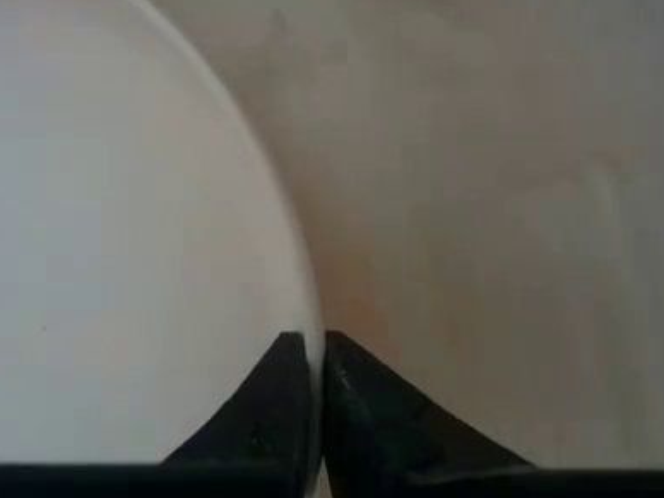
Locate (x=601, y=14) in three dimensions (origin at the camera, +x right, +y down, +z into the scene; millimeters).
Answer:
(65, -57, 144)

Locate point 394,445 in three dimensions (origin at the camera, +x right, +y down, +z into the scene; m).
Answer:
(0.007, 0.023, 0.065)

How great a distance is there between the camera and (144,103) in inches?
5.14

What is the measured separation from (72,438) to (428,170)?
116 mm

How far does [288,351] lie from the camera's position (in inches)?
3.70

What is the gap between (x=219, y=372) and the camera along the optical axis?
129mm

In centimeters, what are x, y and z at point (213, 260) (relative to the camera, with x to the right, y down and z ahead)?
(-2.9, 0.3, 13.0)

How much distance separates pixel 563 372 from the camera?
0.141 meters

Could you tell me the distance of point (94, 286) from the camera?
13.5 centimetres

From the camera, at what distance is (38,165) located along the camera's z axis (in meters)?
0.135

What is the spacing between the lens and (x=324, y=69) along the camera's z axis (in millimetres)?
148

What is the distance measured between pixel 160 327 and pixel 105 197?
1.39 inches

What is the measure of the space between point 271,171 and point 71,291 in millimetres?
60

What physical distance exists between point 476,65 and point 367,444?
107 millimetres

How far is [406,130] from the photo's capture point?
14.6 cm

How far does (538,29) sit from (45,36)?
0.122 meters

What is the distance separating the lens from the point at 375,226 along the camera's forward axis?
145mm

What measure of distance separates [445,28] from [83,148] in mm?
97
